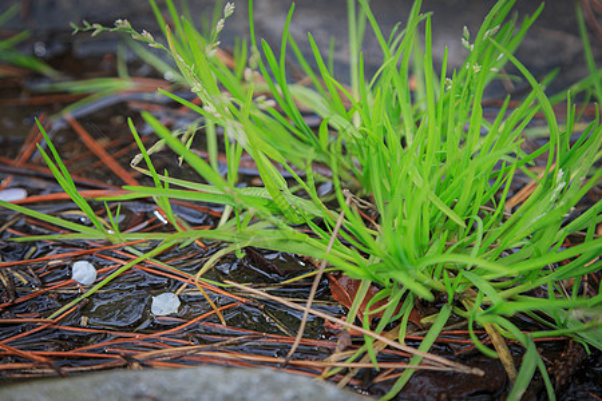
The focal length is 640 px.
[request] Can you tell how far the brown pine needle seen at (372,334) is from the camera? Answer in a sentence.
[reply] The brown pine needle seen at (372,334) sits about 25.9 centimetres away.
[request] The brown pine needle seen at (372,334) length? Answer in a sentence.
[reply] I'd guess 11.0 centimetres.
